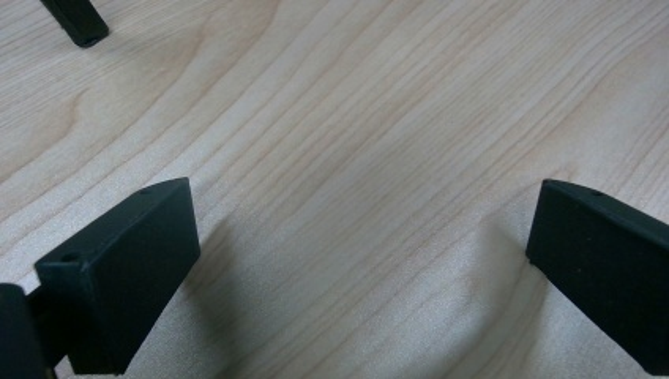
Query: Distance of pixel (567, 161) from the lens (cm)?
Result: 13.0
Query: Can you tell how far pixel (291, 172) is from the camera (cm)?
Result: 12.7
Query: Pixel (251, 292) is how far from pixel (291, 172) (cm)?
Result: 4.4
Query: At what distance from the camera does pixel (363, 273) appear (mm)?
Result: 119
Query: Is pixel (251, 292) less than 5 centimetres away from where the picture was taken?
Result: no
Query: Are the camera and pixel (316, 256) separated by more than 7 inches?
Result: no
